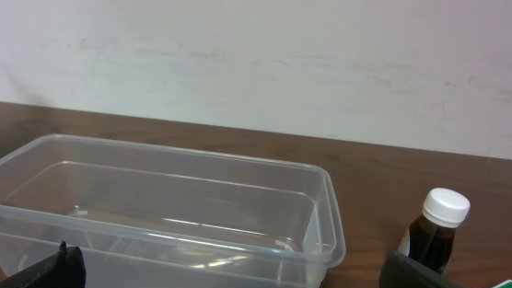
Question: Say the white cap near (x=447, y=205) is blown rightward. Does it drift toward the middle or the edge of the image?
Answer: the edge

Question: As the wrist camera sees it, which direction, right or left, brings the gripper toward contact with the white cap near (x=447, y=205)?
Answer: right

